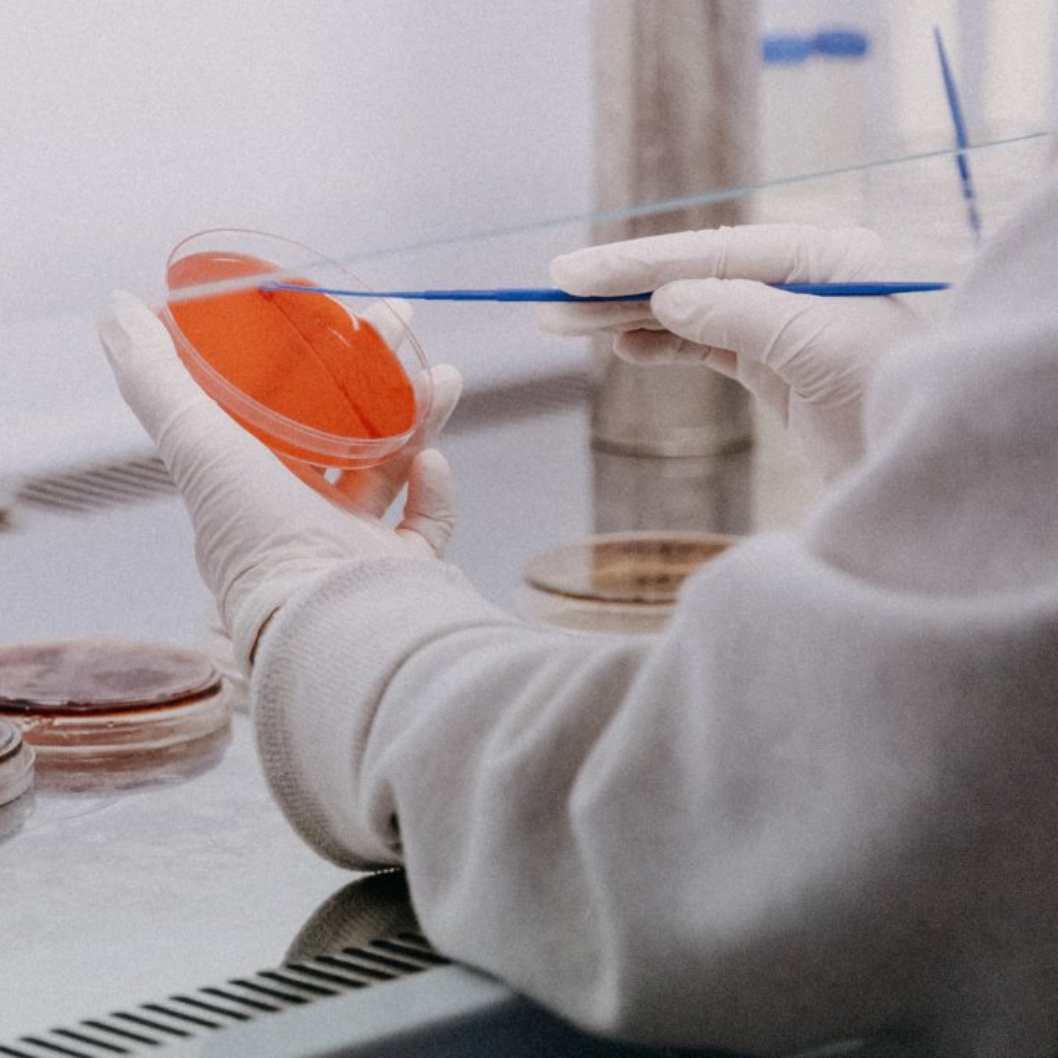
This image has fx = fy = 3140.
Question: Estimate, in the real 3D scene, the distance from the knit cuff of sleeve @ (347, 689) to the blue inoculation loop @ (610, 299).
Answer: 23.9 centimeters

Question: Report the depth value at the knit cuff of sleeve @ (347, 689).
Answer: 82.8 centimeters

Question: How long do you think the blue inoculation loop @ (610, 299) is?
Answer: 21.0 centimeters

